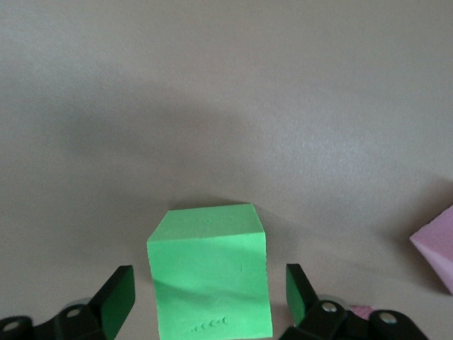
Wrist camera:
Would a robot be mistaken if it reported that the green block @ (x=207, y=251) appears left of the pink block @ (x=433, y=240) in the camera image?
[a] yes
[b] no
[b] no
Is the claim 'the pink block @ (x=433, y=240) is not on the right side of the photo' correct?
[a] yes
[b] no
[b] no
